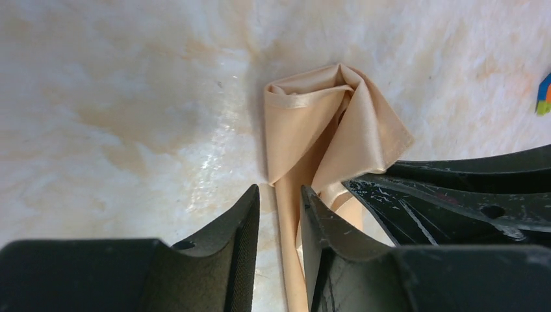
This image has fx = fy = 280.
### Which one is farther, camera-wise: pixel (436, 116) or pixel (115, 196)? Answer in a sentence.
Pixel (436, 116) sits farther back.

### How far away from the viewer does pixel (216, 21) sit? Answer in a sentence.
I'd estimate 157 mm.

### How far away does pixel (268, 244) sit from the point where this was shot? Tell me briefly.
Roughly 245 mm.

